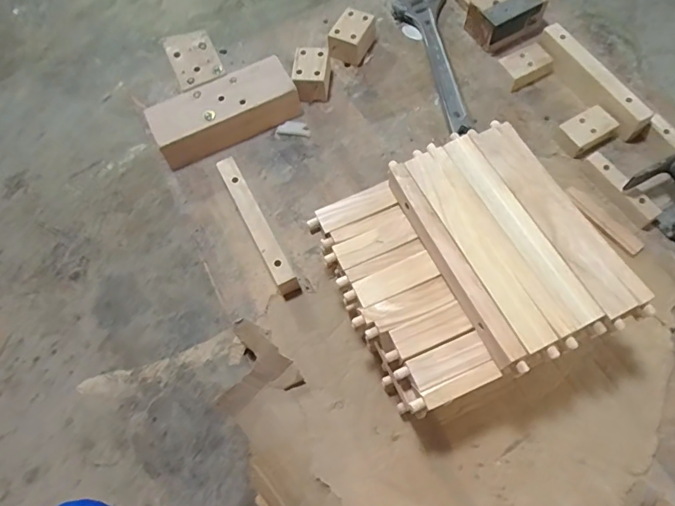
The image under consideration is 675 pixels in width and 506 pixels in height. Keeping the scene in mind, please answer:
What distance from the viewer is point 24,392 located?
139.2 centimetres

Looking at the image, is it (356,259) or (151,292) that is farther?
(151,292)

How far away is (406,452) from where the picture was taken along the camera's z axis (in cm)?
55.3

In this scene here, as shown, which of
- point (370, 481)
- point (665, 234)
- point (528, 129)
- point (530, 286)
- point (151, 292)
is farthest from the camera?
point (151, 292)

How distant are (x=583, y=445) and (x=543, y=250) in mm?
248

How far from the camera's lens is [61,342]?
4.789 ft

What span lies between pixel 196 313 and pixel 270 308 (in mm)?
946

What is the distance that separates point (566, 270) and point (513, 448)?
0.228m

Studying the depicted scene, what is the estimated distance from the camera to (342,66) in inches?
32.19

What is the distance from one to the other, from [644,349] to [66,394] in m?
1.496

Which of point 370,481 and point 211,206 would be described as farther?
point 211,206

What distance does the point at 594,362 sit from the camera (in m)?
0.576

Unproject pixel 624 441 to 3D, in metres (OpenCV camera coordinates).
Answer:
(0.337, 0.221, 0.540)

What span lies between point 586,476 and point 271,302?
436mm

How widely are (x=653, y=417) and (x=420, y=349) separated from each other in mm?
308

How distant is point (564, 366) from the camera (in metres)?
0.579

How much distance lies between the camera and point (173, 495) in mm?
1269

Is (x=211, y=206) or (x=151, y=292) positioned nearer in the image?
(x=211, y=206)

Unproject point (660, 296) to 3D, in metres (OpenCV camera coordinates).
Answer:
(0.424, 0.057, 0.609)

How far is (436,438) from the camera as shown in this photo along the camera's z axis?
1.837ft

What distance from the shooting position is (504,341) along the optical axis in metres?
0.453

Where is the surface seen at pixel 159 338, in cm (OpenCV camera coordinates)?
(-57.1, 27.6, 148.8)

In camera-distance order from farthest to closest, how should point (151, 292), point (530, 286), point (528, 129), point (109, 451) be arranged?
point (151, 292), point (109, 451), point (528, 129), point (530, 286)
